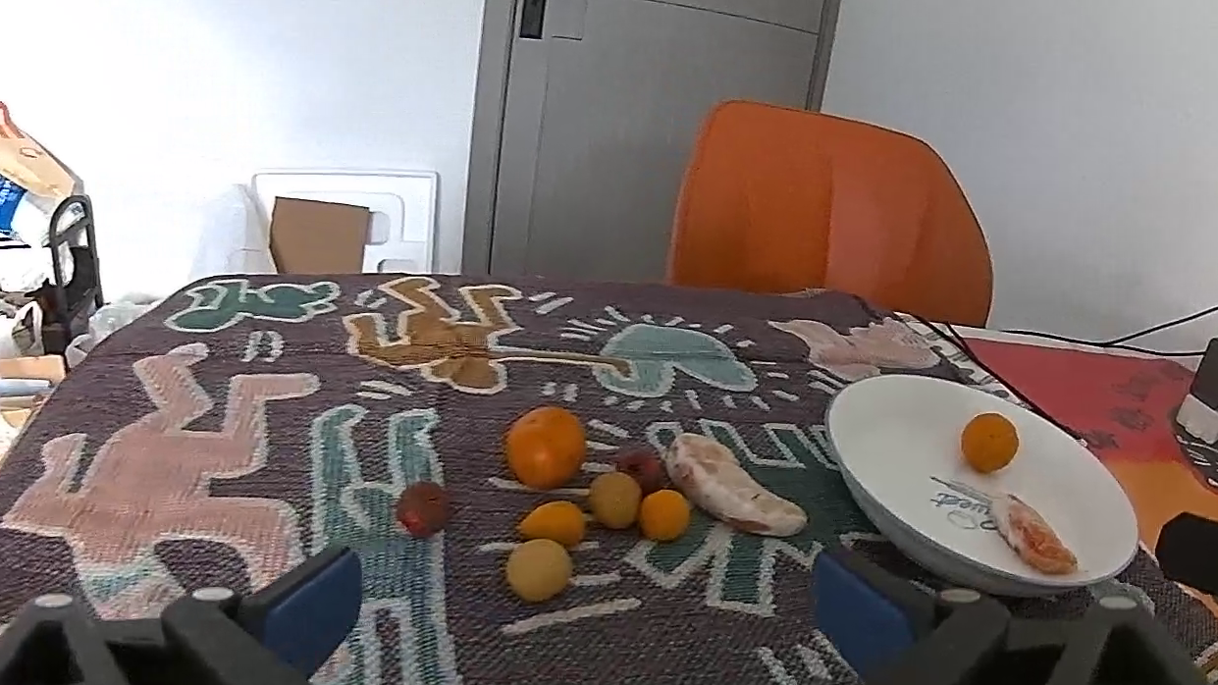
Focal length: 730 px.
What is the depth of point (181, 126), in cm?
150.1
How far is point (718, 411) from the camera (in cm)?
45.9
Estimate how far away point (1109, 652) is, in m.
0.07
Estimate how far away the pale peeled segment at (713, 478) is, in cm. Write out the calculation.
Real span ≈ 7.9 cm
Opposite edges: (670, 442), (785, 537)
Span in the image = √((785 − 670)² + (537 − 442)²) = 149 px
Distance from the camera = focal length × real span / span in the image = 730 × 7.9 / 149 = 38.7 cm
